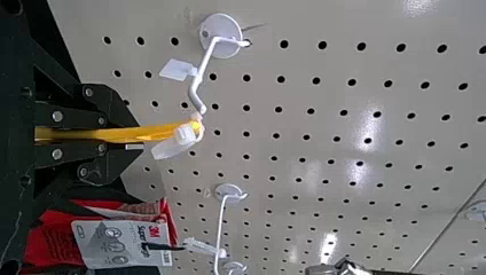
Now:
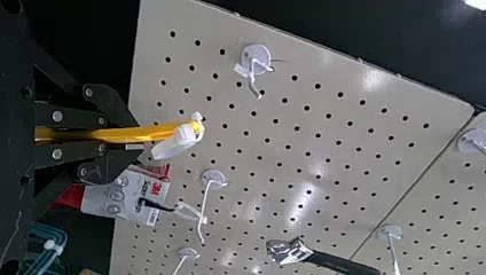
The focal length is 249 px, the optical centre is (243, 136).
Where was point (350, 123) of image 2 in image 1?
[388, 83]
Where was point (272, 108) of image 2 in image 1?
[268, 94]
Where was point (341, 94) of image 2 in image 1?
[362, 46]
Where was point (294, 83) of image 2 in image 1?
[285, 51]
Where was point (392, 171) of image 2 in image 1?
[474, 132]
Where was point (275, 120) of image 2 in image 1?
[278, 109]
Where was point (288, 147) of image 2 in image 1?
[306, 137]
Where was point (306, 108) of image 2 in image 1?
[315, 81]
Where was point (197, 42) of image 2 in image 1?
[140, 40]
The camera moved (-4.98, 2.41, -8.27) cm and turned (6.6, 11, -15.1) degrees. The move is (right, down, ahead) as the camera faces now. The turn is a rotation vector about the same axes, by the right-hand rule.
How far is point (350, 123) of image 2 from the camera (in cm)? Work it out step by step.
In image 1: (388, 83)
Lens distortion: small
With the camera's turn undone = (388, 83) rotated by (-6.6, -11, 15.1) degrees = (333, 145)
Disparity in y = 145 − 123 = 22 px
Pixels from centre = 145 − 136 = 9 px
Depth = (focal length × move down − pixels from centre × move ahead) ÷ disparity = (249 × 2.41 − 9 × (-8.27)) ÷ 22 = (600.09 − (-74.43)) ÷ 22 = 674.52 ÷ 22 = 30.7 cm
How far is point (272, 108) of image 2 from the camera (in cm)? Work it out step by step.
In image 1: (268, 94)
Lens distortion: small
With the camera's turn undone = (268, 94) rotated by (-6.6, -11, 15.1) degrees = (227, 125)
Disparity in x = 227 − 272 = -45 px
Pixels from centre = 227 − 243 = -16 px
Depth = (focal length × move right − pixels from centre × move ahead) ÷ disparity = (249 × (-4.98) − (-16) × (-8.27)) ÷ (-45) = (-1240.02 − 132.32) ÷ (-45) = -1372.34 ÷ (-45) = 30.5 cm
